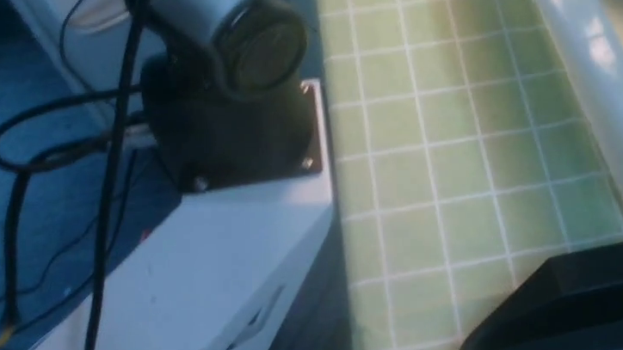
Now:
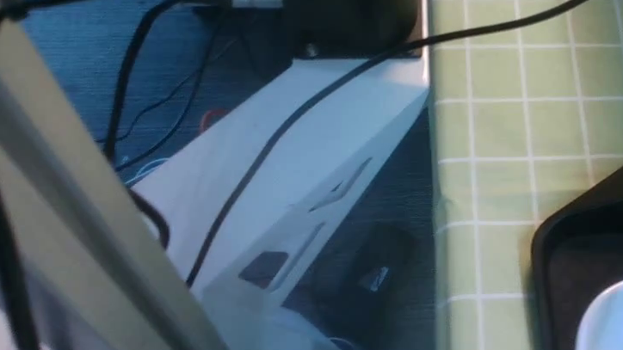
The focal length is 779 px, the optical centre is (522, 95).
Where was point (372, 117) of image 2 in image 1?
[277, 246]
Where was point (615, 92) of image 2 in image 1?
[530, 180]
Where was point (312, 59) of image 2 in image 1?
[203, 192]
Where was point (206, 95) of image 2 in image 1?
[140, 215]
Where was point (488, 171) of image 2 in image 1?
[404, 288]
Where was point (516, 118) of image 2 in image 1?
[428, 225]
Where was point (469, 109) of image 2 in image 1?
[378, 222]
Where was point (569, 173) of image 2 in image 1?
[490, 276]
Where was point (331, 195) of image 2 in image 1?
[246, 335]
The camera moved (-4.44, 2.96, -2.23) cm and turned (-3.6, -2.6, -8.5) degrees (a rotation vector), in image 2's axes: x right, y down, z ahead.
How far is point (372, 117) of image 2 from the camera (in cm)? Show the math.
In image 1: (277, 246)
Lens distortion: small
Without the rotation = (277, 246) rotated by (3.6, 2.6, 8.5) degrees = (302, 160)
Shift in x = 302 - 372 = -70 px
Pixels from centre = 302 - 522 = -220 px
Depth = (focal length × move right - pixels from centre × move ahead) / shift = (779 × (-4.44) - (-220) × (-2.23)) / (-70) = (-3458.76 - 490.6) / (-70) = -3949.36 / (-70) = 56.4 cm
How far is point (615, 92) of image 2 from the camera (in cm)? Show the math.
In image 1: (530, 180)
Lens distortion: small
Without the rotation = (530, 180) rotated by (3.6, 2.6, 8.5) degrees = (556, 134)
Shift in x = 556 - 615 = -59 px
Pixels from centre = 556 - 522 = 34 px
Depth = (focal length × move right - pixels from centre × move ahead) / shift = (779 × (-4.44) - 34 × (-2.23)) / (-59) = (-3458.76 - (-75.82)) / (-59) = -3382.94 / (-59) = 57.3 cm
